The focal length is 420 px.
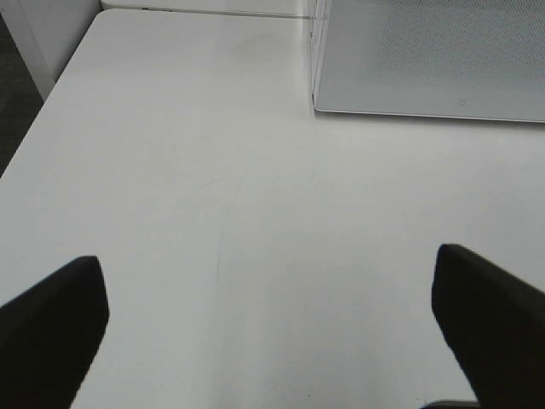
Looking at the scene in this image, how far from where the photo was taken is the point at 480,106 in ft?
1.694

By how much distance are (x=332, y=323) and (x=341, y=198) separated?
0.465ft

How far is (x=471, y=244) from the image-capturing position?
0.421m

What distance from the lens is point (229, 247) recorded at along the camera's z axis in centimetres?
41.1

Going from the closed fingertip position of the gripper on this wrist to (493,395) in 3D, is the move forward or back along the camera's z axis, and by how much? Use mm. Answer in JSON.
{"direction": "back", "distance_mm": 25}

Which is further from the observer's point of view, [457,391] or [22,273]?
[22,273]

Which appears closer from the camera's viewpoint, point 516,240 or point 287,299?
point 287,299

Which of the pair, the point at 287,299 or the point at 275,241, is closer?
the point at 287,299

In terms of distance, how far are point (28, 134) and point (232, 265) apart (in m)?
0.309

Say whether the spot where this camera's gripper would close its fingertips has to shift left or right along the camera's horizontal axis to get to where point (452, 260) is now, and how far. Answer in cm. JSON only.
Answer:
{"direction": "right", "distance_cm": 4.7}

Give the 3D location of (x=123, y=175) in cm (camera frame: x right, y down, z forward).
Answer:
(-16.3, -1.1, 46.8)

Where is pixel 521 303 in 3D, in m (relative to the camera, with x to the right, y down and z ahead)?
(0.051, 0.024, 0.086)

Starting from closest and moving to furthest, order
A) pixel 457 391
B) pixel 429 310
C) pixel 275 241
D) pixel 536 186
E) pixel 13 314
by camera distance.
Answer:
pixel 13 314, pixel 457 391, pixel 429 310, pixel 275 241, pixel 536 186

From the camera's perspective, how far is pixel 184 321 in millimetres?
361

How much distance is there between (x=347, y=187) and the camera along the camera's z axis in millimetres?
466

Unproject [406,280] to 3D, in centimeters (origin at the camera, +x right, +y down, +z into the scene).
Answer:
(12.6, 8.8, 39.4)

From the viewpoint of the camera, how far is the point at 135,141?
505 millimetres

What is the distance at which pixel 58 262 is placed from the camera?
395mm

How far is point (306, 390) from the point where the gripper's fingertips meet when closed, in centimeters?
24.5

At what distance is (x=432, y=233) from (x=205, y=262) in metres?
0.228

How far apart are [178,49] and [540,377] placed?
0.634 m

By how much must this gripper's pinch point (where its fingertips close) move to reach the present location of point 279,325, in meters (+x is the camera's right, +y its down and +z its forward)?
(0.008, 0.088, 0.240)

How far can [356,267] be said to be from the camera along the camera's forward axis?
15.78 inches

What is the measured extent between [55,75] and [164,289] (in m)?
0.383

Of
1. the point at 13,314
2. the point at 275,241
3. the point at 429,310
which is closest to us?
the point at 13,314

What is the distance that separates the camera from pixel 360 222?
43.5 centimetres

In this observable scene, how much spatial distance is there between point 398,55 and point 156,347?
0.379m
